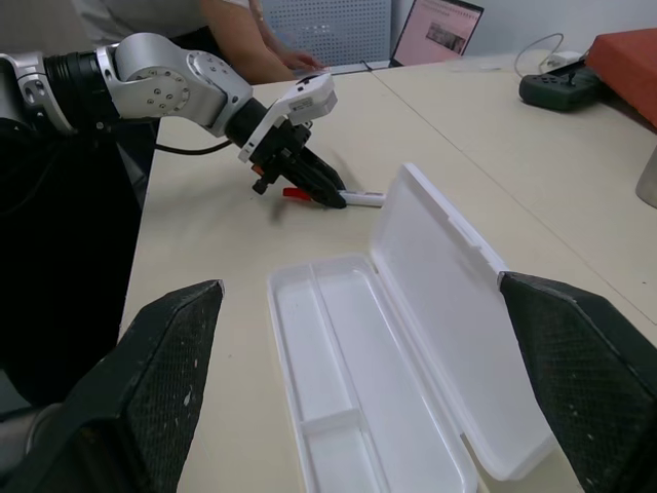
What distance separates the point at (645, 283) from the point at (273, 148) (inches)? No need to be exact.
About 13 inches

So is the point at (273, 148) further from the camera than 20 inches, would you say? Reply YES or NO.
NO

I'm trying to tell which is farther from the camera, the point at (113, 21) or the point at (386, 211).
The point at (113, 21)

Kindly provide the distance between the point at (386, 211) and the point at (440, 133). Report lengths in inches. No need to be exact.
About 11 inches

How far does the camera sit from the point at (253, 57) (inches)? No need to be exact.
About 34 inches

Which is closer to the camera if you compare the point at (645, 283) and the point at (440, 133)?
The point at (645, 283)

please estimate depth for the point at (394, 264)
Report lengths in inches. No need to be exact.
About 12 inches

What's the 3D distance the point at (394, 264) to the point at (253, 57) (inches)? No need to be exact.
About 29 inches

